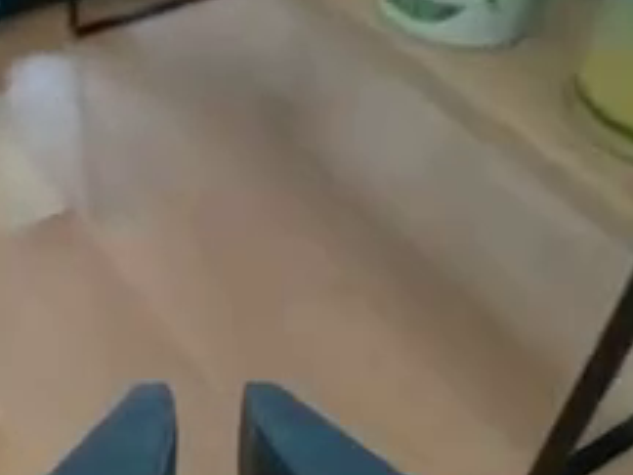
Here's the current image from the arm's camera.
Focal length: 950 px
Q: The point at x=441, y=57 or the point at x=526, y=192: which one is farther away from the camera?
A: point at x=526, y=192
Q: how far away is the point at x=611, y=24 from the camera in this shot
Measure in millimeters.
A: 340
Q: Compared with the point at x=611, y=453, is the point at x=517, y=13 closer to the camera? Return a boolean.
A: True
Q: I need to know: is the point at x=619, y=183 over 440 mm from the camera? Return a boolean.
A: False
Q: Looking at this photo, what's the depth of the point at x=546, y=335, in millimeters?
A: 488
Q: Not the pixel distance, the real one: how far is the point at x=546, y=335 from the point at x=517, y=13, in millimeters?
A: 174
